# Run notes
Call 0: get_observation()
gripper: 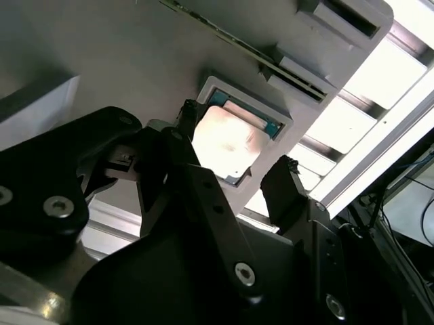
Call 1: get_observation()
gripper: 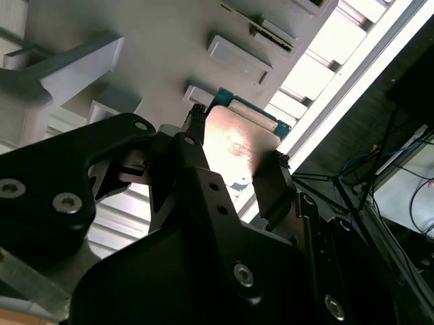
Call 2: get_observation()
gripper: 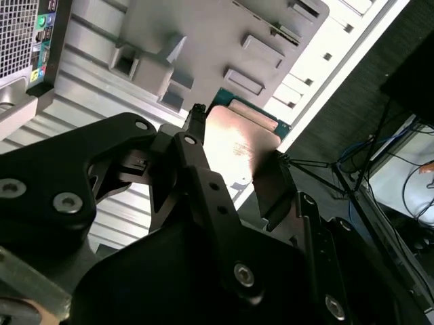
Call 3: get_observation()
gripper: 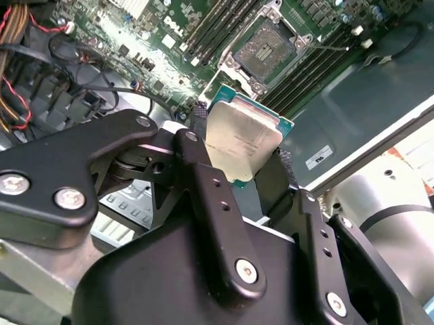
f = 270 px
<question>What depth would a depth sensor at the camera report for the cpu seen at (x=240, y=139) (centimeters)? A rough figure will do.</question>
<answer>15cm.</answer>
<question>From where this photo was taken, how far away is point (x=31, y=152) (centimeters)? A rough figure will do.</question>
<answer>7cm.</answer>
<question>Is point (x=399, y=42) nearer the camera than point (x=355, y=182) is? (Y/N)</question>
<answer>Y.</answer>
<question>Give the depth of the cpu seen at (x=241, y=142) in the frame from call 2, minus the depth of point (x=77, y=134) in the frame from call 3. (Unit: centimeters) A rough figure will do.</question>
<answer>6cm.</answer>
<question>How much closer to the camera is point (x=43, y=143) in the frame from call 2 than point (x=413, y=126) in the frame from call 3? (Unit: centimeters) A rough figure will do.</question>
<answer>14cm.</answer>
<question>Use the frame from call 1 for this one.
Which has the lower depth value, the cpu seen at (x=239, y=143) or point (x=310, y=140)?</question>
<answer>The cpu seen at (x=239, y=143).</answer>
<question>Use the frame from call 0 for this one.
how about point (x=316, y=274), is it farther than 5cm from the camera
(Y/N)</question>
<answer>Y.</answer>
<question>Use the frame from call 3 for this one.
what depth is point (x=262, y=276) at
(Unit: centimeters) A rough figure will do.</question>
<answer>6cm.</answer>
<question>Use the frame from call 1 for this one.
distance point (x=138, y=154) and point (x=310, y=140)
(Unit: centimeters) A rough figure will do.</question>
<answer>23cm.</answer>
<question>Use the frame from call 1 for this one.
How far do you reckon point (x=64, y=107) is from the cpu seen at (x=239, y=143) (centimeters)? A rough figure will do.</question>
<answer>21cm.</answer>
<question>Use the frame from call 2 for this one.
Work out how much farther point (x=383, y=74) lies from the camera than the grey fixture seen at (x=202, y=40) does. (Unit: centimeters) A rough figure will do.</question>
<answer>83cm.</answer>
